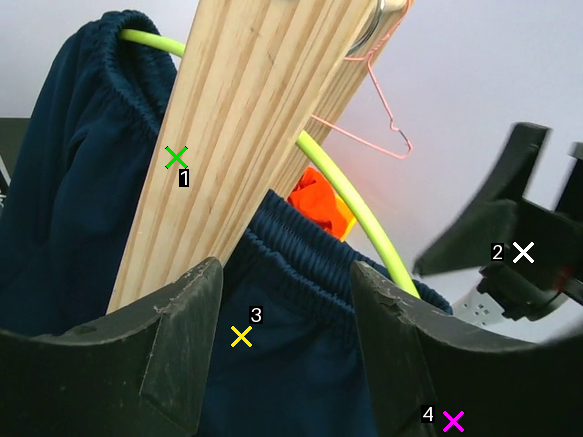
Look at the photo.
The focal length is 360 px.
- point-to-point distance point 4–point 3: 0.185 metres.
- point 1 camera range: 0.140 metres.
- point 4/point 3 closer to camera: Point 4.
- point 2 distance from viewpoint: 0.246 metres.
